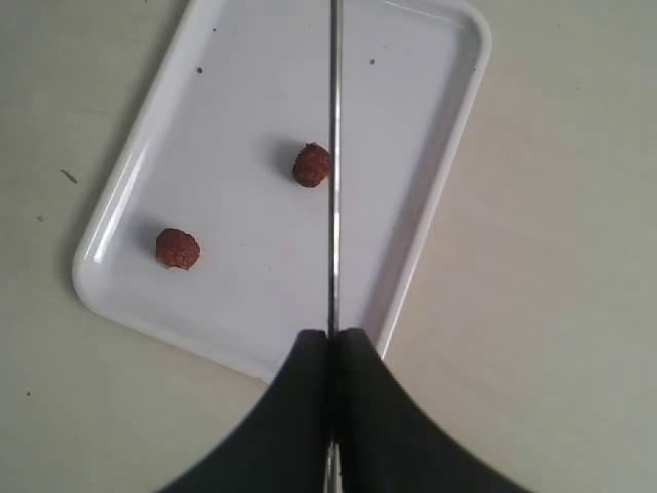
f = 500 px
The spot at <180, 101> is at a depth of thirty-three centimetres.
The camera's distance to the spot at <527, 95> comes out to thirty-two centimetres.
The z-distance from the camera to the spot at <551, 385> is twenty-eight centimetres.
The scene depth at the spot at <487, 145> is thirty-one centimetres.
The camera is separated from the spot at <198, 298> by thirty centimetres.
